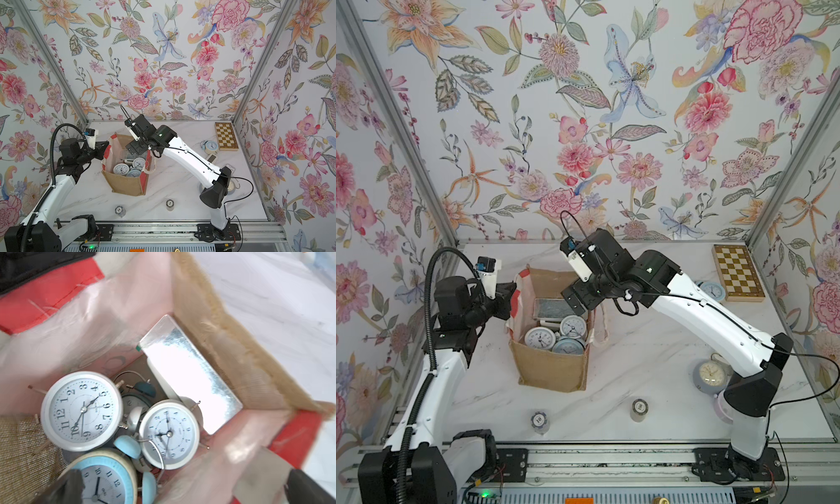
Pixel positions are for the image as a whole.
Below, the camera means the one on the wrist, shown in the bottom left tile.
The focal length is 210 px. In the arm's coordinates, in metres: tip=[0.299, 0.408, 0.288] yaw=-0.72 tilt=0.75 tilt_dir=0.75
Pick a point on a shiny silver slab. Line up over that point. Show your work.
Shiny silver slab: at (189, 379)
Where the gripper would land: (172, 449)
Offset right in the image: about 0.023 m
Offset up in the image: about 0.086 m
Image right, in the arm's axes = (cos(yaw), sin(yaw)) = (cos(-0.72), sin(-0.72)) = (0.752, -0.659)
Image up, in the arm's axes = (-sin(yaw), cos(yaw)) = (0.659, 0.752)
Move = offset right * image right + offset up * image up = 0.023 * (0.752, -0.659) + 0.086 * (0.659, 0.752) = (0.074, 0.050) m
Target = tip + move = (0.299, 0.408) + (0.074, 0.050) = (0.373, 0.458) m
Length of the move = sqrt(0.074^2 + 0.050^2) = 0.089 m
Lined up before the move (within 0.02 m)? 0.089 >= 0.02, so no
